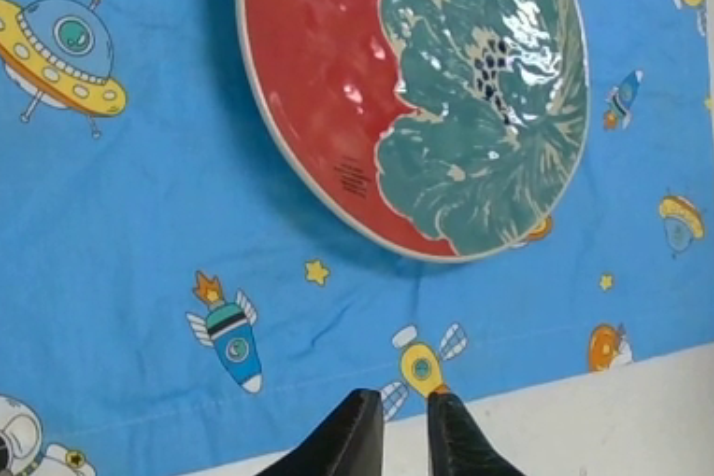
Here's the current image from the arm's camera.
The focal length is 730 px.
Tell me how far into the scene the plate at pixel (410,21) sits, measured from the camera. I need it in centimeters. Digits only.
36
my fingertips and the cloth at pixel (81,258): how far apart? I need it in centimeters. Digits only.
19
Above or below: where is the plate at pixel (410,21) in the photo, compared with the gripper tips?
above
